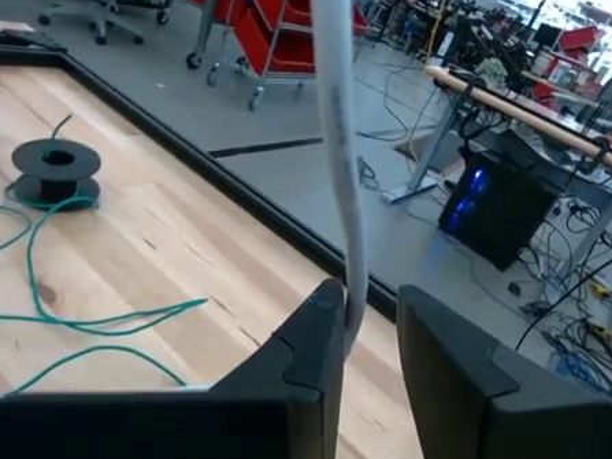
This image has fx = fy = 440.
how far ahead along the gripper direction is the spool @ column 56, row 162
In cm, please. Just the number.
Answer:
29.1
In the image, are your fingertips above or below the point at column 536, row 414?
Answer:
above
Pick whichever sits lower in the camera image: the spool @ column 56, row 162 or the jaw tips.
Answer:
the jaw tips
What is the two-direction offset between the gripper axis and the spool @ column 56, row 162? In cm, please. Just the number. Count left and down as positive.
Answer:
(25.6, 3.0)
